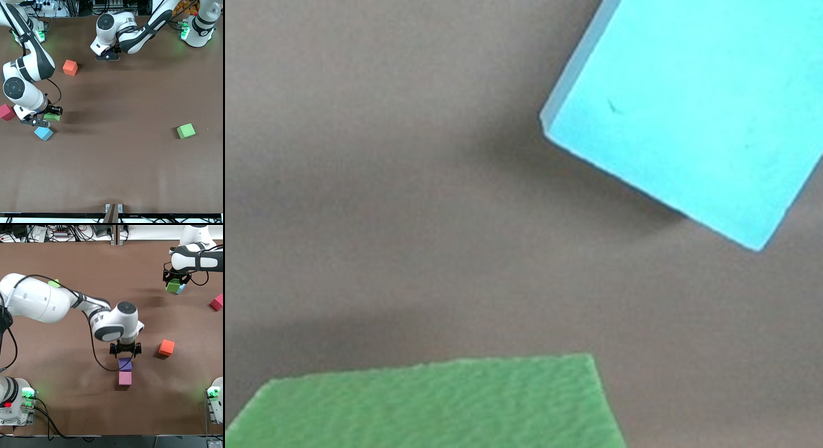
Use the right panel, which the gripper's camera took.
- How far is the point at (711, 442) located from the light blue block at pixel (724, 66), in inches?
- 5.3 inches
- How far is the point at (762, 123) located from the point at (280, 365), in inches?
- 6.5 inches
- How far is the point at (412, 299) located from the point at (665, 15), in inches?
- 4.8 inches
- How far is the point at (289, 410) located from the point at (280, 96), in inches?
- 5.5 inches
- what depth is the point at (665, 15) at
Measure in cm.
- 20.0 centimetres
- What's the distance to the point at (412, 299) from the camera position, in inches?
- 10.7 inches
